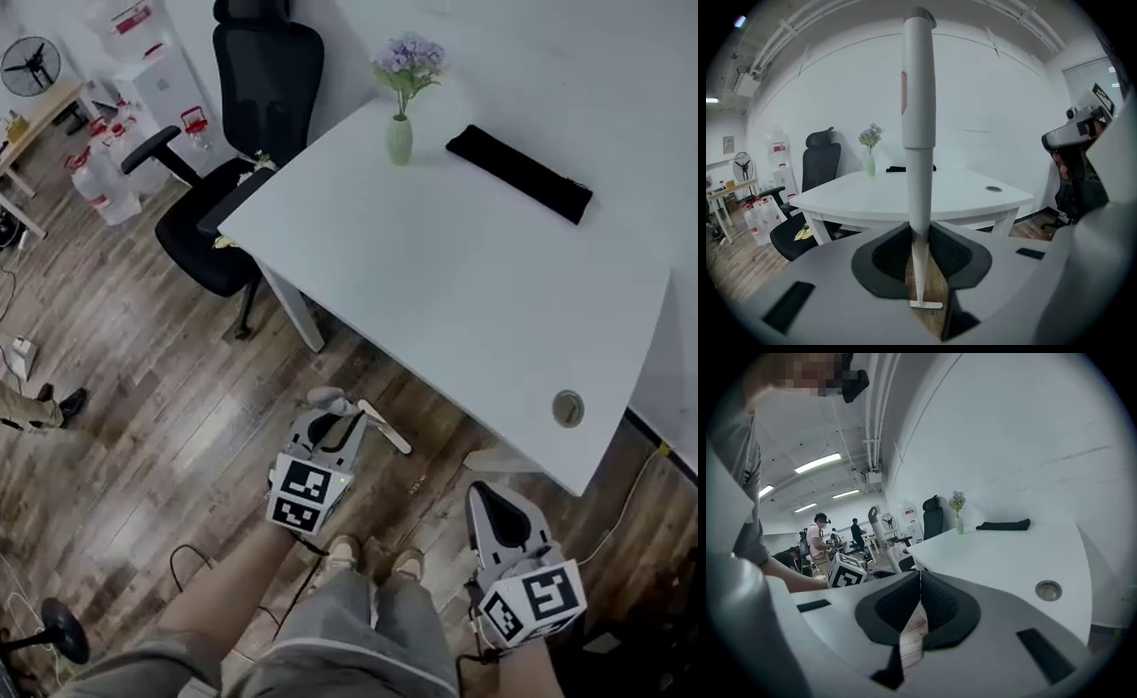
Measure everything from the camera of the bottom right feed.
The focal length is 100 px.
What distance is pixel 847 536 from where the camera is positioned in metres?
4.750

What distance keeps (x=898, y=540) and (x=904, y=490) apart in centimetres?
131.3

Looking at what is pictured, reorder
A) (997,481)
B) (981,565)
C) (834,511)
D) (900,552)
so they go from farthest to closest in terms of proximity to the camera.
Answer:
(834,511)
(900,552)
(997,481)
(981,565)

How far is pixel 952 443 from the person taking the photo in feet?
2.505

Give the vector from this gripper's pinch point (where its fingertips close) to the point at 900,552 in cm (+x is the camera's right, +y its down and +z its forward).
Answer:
(-50.5, 67.3, 225.2)

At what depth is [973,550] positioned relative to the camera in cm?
44.9

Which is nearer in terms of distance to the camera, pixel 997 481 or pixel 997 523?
pixel 997 481

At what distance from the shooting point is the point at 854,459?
2817 mm

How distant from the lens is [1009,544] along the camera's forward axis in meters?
0.370

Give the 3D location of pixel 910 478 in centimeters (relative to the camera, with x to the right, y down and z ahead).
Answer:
(-21.1, -82.3, 181.8)

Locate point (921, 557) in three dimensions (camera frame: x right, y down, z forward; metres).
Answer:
(-0.003, 0.200, 0.552)

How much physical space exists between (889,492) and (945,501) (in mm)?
3208

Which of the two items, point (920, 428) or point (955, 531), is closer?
point (955, 531)

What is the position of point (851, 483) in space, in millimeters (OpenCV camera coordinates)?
(-3339, -1822, 4098)

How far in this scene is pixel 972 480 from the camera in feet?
2.424

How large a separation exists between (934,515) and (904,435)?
5.139ft

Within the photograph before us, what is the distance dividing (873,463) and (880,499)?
2.762 metres

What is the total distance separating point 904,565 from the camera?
4.493 ft

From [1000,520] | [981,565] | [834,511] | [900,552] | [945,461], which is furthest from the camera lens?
[834,511]

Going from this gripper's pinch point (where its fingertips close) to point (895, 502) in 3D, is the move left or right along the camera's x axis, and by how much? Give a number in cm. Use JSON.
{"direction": "left", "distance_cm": 94.8}

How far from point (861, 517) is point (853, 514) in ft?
1.390

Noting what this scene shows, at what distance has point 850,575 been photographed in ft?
0.557

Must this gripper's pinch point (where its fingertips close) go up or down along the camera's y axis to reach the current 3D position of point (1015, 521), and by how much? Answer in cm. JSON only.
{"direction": "up", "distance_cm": 5.8}

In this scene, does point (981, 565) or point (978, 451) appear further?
point (978, 451)

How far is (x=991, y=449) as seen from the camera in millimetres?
508

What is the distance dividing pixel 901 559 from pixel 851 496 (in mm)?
4646

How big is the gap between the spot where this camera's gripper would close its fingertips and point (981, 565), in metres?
0.323
